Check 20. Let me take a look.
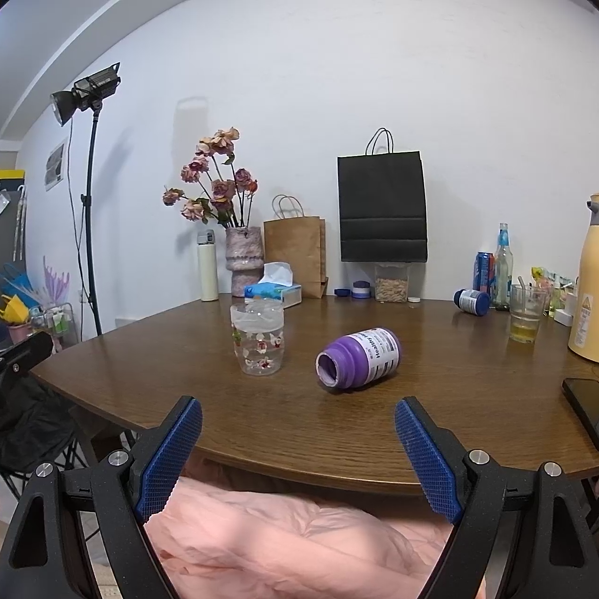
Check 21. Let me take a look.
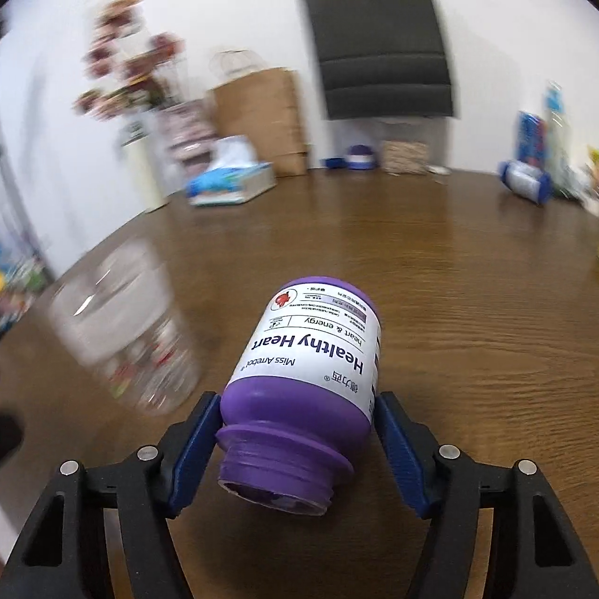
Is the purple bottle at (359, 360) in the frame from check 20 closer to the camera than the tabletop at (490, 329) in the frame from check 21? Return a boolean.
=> False
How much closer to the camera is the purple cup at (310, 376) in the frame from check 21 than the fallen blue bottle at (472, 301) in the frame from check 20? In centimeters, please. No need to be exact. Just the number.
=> 54
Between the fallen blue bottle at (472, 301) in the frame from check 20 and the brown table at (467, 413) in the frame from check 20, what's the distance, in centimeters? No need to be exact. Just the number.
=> 48
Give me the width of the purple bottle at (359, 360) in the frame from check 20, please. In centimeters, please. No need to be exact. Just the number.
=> 6
